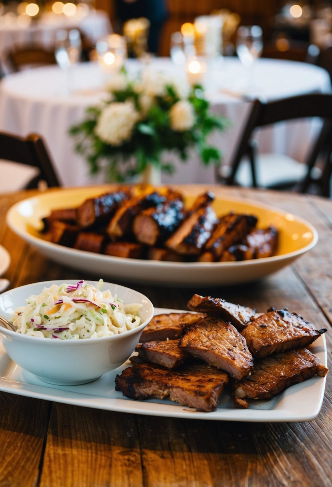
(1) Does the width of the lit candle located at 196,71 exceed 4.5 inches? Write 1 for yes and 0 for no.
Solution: 0
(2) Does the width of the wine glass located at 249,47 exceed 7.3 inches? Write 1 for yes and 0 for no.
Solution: 0
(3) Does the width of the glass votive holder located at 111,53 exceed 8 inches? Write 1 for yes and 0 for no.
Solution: 0
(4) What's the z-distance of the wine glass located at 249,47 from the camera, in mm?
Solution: 2649 millimeters
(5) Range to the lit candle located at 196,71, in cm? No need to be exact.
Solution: 260 centimeters
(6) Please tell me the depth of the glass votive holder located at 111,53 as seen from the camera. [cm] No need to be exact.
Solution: 270 centimeters
